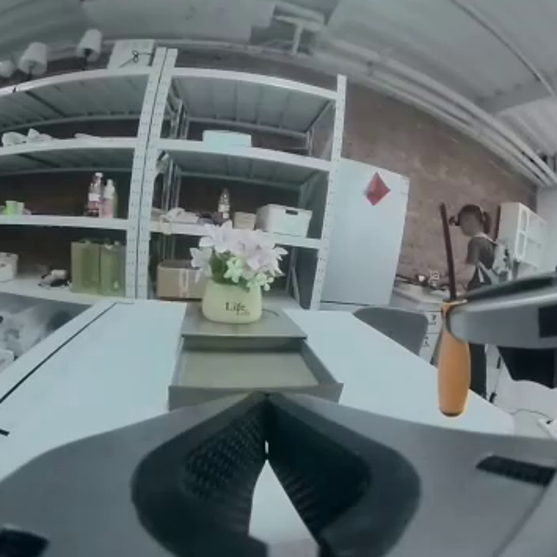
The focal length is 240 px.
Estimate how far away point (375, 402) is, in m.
0.326
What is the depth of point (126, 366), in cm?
35.1
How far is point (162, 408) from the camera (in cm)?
27.3
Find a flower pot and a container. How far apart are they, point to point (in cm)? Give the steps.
Flower pot: pixel (225, 302), depth ≈ 45.3 cm
Container: pixel (283, 220), depth ≈ 121.1 cm
Gap in the image plane ≈ 40.5 cm
Depth gap = 121.1 − 45.3 = 75.8 cm
Straight-line distance = √(gap in the image plane² + depth gap²) = √(40.5² + 75.8²) = 85.9 cm
